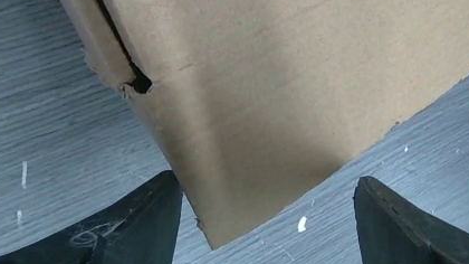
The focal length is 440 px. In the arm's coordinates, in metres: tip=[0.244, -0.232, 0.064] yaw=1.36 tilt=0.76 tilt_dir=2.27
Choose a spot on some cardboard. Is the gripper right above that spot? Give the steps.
Cardboard: at (298, 1)
Where the gripper would land: (264, 177)
Error right in the image ≈ 0.004 m
Error up in the image ≈ 0.058 m
Image right, in the arm's axes = (cos(yaw), sin(yaw)) = (cos(1.36), sin(1.36)) = (0.209, 0.978)
Image up, in the arm's axes = (-sin(yaw), cos(yaw)) = (-0.978, 0.209)
Move = error right · image right + error up · image up = 0.004 · (0.209, 0.978) + 0.058 · (-0.978, 0.209) = (-0.056, 0.016) m
Goal = tip + move = (0.244, -0.232) + (-0.056, 0.016) = (0.188, -0.216) m
Length of the move = √((-0.056)² + 0.016²) = 0.058 m
Lined up (within 0.02 m)? 0.058 ≥ 0.02, so no
